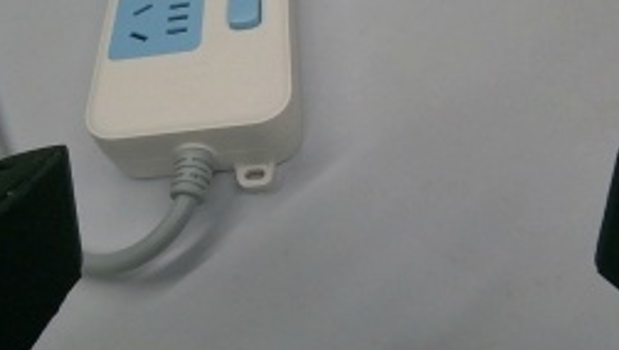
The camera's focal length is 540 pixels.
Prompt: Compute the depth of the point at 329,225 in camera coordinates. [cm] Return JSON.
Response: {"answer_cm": 17.8}

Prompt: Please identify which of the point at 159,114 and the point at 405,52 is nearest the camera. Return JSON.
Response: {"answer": "point at 159,114"}

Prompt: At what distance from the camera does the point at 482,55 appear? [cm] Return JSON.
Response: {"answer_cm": 20.3}

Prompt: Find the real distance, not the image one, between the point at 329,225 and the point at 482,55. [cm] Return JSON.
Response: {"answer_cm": 9.0}

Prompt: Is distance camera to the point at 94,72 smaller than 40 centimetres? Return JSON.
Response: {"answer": true}

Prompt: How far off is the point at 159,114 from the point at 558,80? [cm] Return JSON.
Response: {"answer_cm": 14.1}

